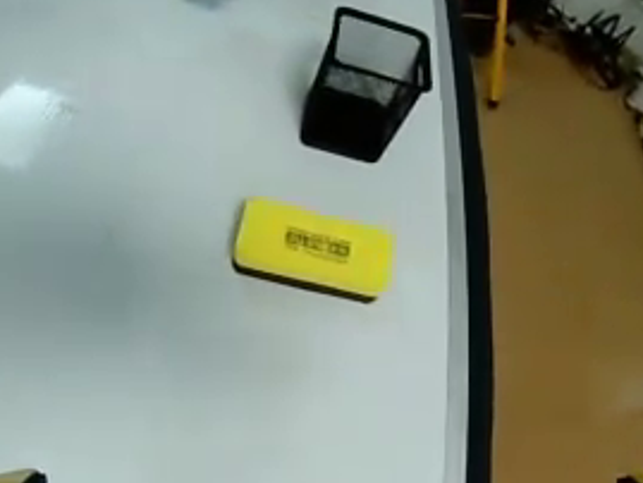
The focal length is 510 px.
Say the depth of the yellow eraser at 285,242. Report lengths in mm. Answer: 342 millimeters
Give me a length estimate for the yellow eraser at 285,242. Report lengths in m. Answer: 0.108 meters
